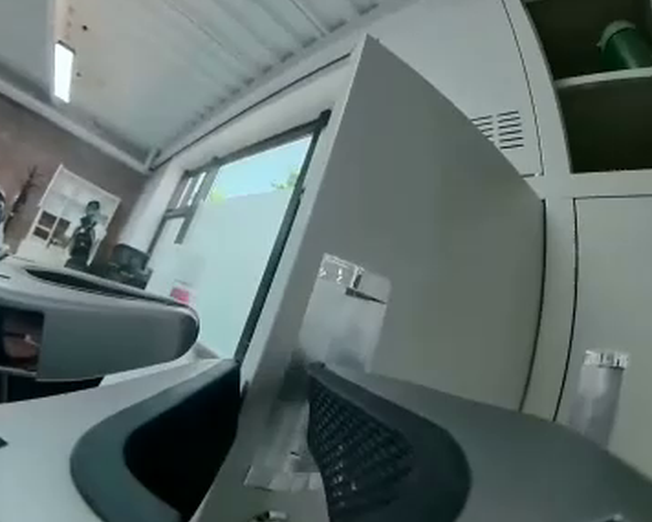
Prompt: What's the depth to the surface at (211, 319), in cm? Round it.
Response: Close to 191 cm.

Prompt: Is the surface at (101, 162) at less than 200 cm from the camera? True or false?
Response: false

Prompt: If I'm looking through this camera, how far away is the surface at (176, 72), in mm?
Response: Roughly 1969 mm from the viewpoint.

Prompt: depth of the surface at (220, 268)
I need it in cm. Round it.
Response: About 207 cm from the camera.

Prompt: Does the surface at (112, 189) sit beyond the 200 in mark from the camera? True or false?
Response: false

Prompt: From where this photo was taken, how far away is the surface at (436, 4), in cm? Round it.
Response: Roughly 100 cm.

